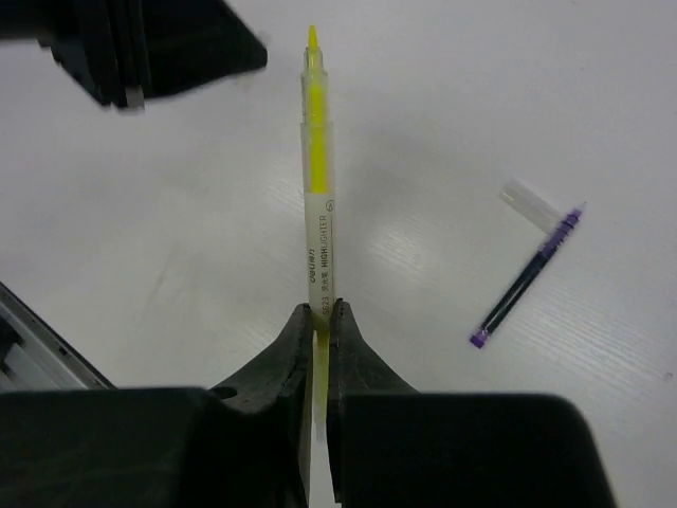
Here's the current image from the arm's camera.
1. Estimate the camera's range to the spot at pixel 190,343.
Looks like 34.7 cm.
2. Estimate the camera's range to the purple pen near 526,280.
Looks like 28.1 cm.
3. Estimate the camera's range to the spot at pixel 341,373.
Looks like 8.4 cm.
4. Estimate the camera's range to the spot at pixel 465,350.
Looks like 28.7 cm.
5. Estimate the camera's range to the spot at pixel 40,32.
Looks like 14.1 cm.
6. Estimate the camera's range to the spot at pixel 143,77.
Looks like 16.6 cm.
